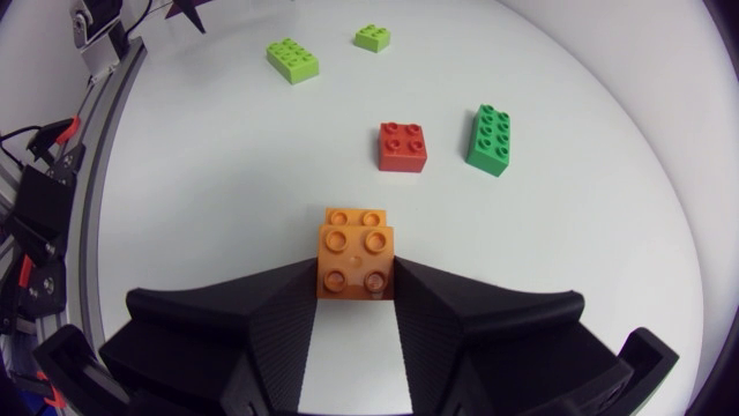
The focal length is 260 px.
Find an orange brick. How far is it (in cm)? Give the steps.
Pixel: (357, 245)
Edges: (318, 254), (394, 254)
Span in the image = 394 - 318 = 76 px
Real span: about 3.2 cm
Distance from the camera = focal length * real span / span in the image = 260 * 3.2 / 76 = 10.9 cm
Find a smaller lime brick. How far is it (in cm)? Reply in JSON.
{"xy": [372, 37], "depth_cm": 26.2}
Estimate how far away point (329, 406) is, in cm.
11.1
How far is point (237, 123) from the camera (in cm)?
20.8
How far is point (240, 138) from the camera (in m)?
0.200
